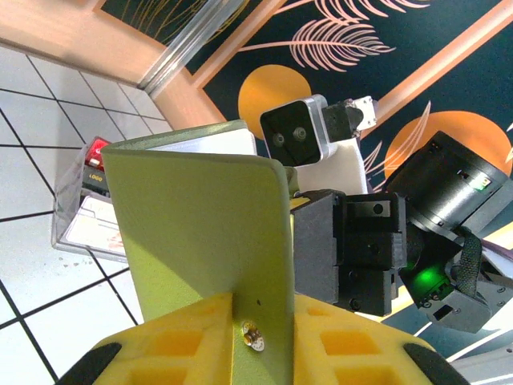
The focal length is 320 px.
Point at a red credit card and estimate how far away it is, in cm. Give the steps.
Position in the image: (93, 158)
Endpoints: (94, 167), (100, 138)
Apparent size = √((100 - 94)² + (167 - 138)²) = 30 px
Physical size ≈ 3.7 cm
Depth = focal length · physical size / apparent size = 320 · 3.7 / 30 = 39.5 cm
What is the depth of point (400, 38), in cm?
64.9
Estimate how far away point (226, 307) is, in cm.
8.1
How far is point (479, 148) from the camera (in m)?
0.621
